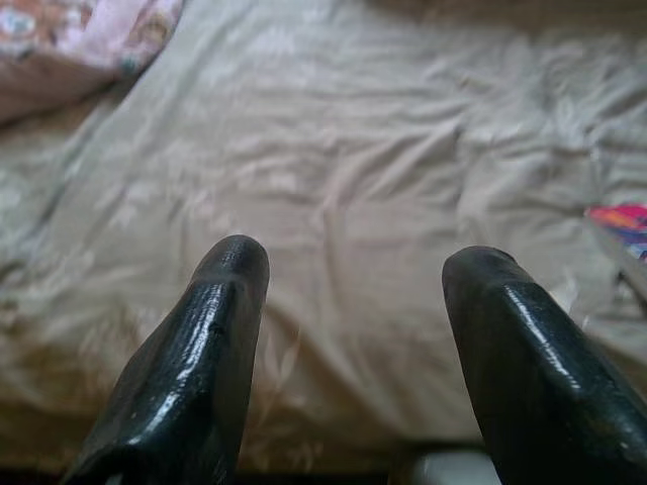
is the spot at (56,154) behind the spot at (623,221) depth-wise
yep
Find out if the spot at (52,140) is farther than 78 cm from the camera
nope
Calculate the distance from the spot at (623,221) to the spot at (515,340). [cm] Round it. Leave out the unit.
41
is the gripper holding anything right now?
No, the jaws are open with nothing between them.
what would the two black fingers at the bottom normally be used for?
Gripping and picking up objects
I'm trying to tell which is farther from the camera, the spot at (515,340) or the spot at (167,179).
spot at (167,179)
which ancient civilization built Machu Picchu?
The Inca
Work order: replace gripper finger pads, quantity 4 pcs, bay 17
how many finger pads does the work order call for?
4 pcs
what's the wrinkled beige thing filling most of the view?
A cloth, like a bedsheet
